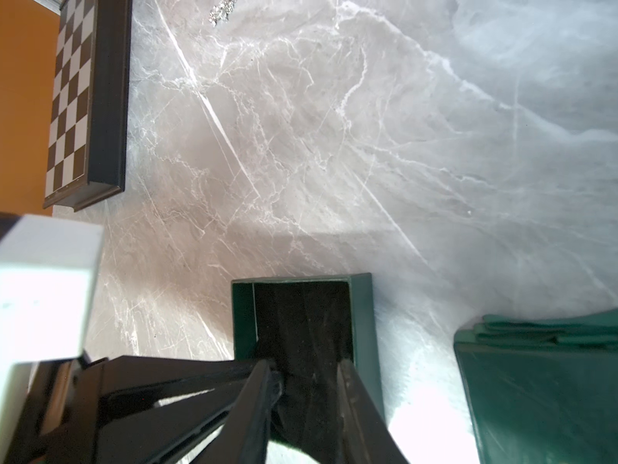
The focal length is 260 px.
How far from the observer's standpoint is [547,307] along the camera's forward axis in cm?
11.4

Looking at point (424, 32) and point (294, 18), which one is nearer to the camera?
point (424, 32)

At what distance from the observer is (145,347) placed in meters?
0.268

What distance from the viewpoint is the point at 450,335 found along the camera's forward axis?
0.431 ft

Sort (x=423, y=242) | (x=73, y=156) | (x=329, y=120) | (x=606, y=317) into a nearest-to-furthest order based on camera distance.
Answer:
1. (x=606, y=317)
2. (x=423, y=242)
3. (x=329, y=120)
4. (x=73, y=156)

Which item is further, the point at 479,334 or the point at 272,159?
the point at 272,159

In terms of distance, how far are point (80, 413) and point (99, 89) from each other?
1.159ft

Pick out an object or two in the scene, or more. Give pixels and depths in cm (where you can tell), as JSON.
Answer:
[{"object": "chessboard", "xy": [106, 101], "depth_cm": 31.4}, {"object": "necklace", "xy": [221, 9]}]

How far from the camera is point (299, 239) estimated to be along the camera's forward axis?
18.1cm

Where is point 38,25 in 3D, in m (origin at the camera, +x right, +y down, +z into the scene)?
(-0.503, -0.357, 0.462)

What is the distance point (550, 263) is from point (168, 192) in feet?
0.984

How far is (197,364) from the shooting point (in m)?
0.131

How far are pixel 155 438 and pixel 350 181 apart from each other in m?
0.148

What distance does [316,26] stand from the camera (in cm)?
18.6

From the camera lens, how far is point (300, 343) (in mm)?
164

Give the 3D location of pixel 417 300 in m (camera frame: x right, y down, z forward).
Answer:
(0.057, 0.034, 0.140)

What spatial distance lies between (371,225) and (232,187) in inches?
4.92

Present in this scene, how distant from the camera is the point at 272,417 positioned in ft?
0.556
